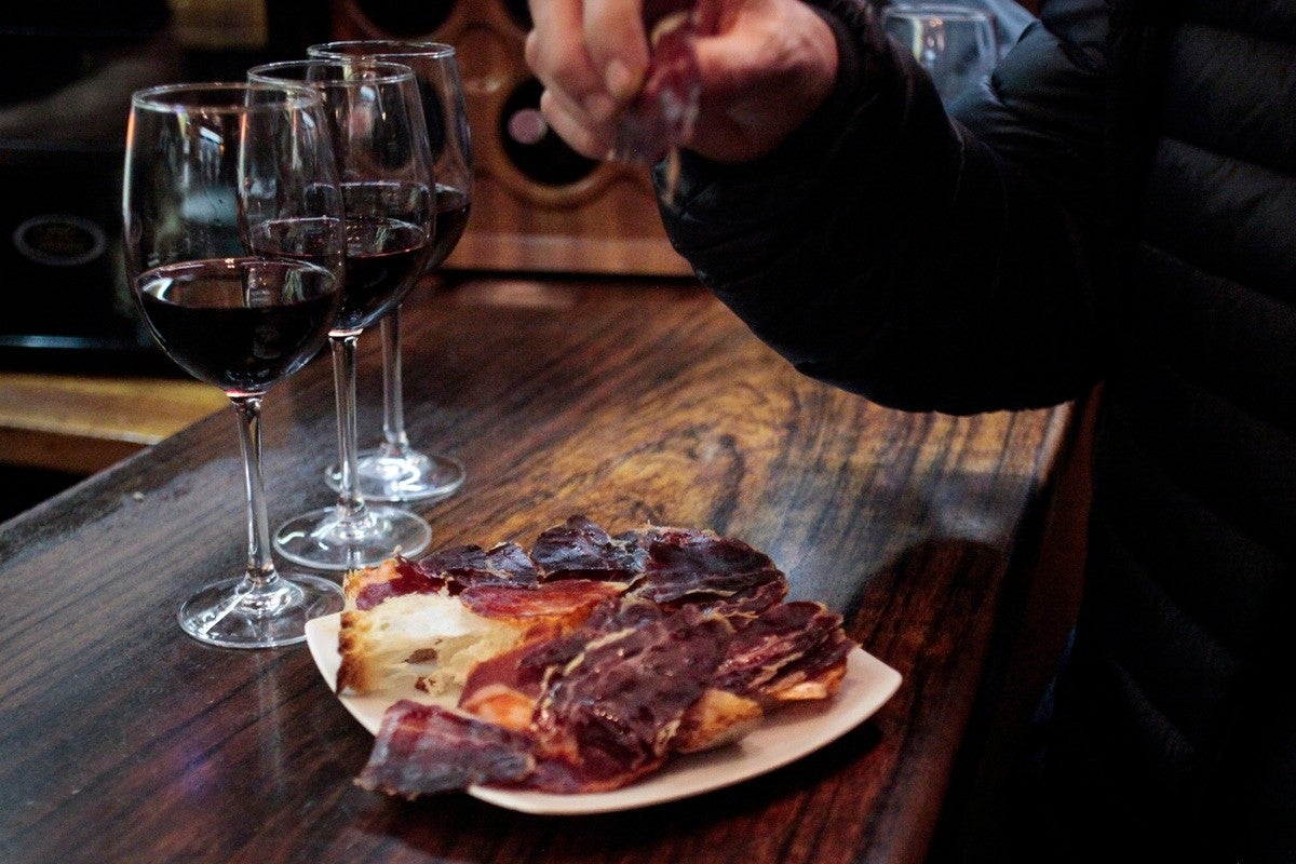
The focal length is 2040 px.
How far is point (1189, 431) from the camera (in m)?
0.862
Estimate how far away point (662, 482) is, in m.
0.937
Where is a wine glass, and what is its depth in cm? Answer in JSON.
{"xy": [239, 291], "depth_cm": 75.7}
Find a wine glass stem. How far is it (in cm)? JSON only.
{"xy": [255, 494], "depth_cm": 79.6}
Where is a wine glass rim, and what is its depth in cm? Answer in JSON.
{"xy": [228, 89], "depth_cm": 76.3}
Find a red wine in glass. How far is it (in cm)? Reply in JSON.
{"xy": [240, 318], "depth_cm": 75.1}
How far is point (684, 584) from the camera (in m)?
0.747
